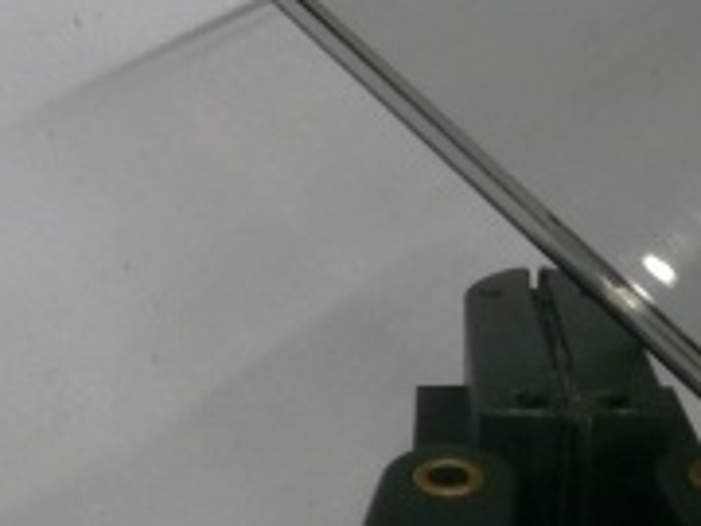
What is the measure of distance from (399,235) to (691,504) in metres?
0.07

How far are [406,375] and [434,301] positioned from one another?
13mm

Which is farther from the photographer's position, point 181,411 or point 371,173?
point 371,173

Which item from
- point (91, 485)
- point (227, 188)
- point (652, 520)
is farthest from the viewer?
point (227, 188)

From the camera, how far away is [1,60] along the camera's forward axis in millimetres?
141

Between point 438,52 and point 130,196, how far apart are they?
0.06 m

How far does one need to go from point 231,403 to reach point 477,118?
0.06 m

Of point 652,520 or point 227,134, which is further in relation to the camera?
point 227,134

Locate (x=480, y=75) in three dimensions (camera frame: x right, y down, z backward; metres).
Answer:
(0.023, -0.032, -0.147)

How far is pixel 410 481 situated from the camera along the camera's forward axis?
0.07m

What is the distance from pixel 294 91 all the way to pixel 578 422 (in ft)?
0.28

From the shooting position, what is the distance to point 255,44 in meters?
0.15

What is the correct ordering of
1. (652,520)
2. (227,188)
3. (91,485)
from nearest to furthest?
(652,520) → (91,485) → (227,188)

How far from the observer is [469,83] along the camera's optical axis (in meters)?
0.15

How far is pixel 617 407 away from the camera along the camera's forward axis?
0.07 m

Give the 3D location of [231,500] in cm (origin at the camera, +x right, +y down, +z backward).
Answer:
(-1.4, 3.0, -10.6)

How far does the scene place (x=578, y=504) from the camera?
0.238ft

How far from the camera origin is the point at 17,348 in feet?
0.38

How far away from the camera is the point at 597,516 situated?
72mm

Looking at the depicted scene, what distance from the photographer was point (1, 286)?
0.12m

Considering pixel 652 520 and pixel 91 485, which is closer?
pixel 652 520

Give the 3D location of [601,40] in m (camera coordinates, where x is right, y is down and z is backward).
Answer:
(0.047, -0.041, -0.154)

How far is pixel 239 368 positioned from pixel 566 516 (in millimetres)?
55
